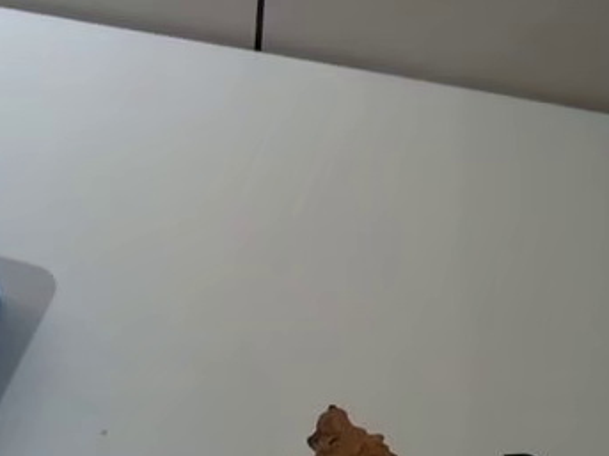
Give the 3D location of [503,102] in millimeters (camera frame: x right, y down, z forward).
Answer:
(129, -81, 459)

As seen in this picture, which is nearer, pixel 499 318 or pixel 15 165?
pixel 499 318

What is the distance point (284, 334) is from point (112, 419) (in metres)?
0.08

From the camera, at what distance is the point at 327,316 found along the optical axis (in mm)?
309

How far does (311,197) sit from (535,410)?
15.6 cm

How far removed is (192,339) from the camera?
0.959 feet

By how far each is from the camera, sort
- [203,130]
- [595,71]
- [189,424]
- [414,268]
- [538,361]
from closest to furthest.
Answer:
[189,424] < [538,361] < [414,268] < [203,130] < [595,71]

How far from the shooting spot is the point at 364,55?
470mm

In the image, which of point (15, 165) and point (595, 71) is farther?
point (595, 71)

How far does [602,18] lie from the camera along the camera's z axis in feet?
1.42

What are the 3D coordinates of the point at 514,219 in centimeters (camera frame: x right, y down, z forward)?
(11.3, -0.5, 37.5)

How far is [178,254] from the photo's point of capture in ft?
1.07

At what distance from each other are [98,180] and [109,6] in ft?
0.53

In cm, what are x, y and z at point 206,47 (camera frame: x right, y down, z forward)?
(-6.1, -11.3, 46.1)

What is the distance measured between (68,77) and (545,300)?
0.961 ft

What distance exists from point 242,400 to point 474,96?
0.28 meters

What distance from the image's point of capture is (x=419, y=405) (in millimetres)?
280

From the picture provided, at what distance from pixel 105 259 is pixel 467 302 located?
0.551ft

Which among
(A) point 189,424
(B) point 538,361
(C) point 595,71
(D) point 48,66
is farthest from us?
(C) point 595,71

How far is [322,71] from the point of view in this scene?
0.46 metres

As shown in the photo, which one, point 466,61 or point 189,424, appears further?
point 466,61

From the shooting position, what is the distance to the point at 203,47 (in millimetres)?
460

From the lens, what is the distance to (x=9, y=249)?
31.8 centimetres
